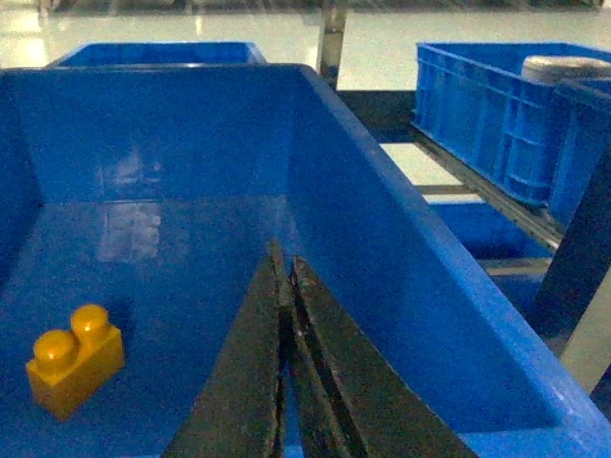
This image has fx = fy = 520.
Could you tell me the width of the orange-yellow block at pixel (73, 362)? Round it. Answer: 3 inches.
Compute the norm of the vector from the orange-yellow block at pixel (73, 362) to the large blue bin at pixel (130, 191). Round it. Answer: 11 inches.
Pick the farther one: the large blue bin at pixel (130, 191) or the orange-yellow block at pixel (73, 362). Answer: The large blue bin.
